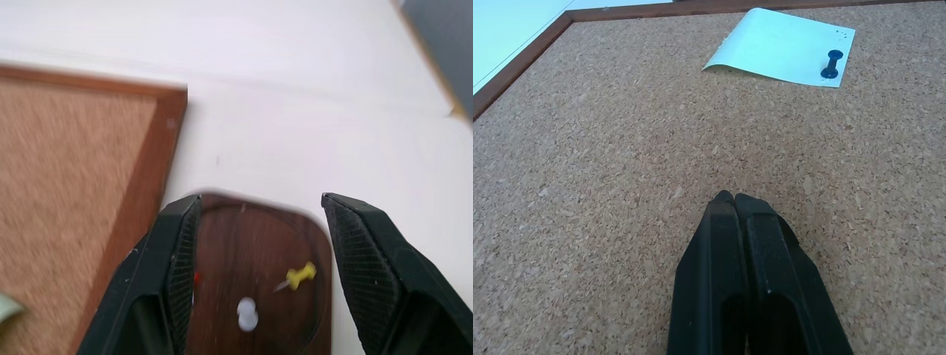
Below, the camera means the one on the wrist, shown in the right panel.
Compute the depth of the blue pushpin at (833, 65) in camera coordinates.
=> 0.139m
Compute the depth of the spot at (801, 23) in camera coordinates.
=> 0.175m
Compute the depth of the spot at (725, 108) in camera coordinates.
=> 0.141m
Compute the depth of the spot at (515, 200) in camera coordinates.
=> 0.127m
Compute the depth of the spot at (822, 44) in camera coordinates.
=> 0.160m
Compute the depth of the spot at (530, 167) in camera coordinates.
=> 0.138m
